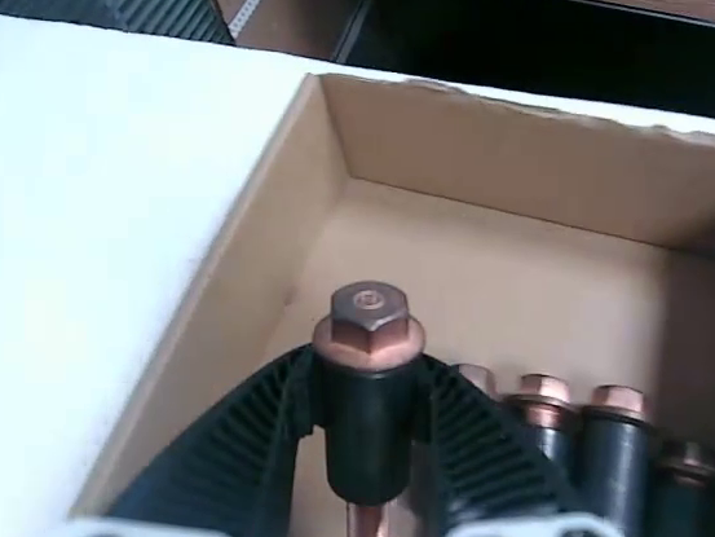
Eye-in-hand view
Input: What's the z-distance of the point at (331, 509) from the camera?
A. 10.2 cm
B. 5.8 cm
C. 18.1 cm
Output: C
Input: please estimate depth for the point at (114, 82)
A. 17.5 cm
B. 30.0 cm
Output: B
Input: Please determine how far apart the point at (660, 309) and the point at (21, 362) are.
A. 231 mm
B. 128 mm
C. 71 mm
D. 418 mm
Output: A
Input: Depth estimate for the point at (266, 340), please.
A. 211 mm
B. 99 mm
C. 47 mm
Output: A
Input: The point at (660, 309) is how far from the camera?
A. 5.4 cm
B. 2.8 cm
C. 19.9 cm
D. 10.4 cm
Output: C
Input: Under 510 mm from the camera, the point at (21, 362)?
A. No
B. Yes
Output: B
